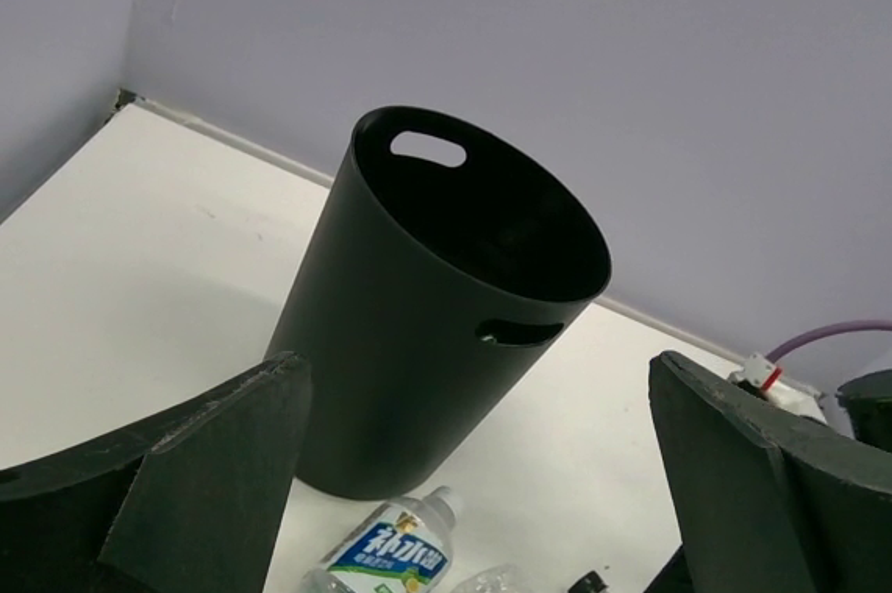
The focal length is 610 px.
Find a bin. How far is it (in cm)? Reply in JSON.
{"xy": [422, 333], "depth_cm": 35.4}
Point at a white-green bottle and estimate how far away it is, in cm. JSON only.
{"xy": [367, 576], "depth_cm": 37.5}
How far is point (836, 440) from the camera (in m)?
0.090
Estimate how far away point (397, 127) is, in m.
0.438
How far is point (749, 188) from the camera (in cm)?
81.5
